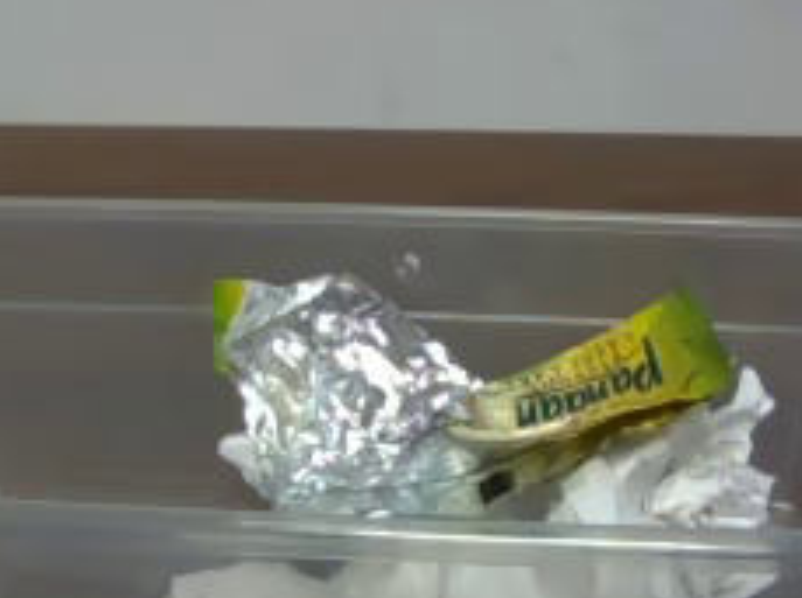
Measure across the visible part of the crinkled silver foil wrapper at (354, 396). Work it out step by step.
True span ~ 6.5 cm
Edges: (244, 400), (472, 393)
Apparent span = sqrt((472 - 244)**2 + (400 - 393)**2) = 228 px
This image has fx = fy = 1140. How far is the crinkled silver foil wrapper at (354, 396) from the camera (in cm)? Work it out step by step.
Depth = focal length * true span / apparent span = 1140 * 6.5 / 228 = 32.5 cm
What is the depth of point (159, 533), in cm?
21.3
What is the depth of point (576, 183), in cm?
55.2
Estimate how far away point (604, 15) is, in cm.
57.0
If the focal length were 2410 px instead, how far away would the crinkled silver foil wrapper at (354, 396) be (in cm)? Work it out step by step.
Depth = focal length * true span / apparent span = 2410 * 6.5 / 228 = 68.7 cm
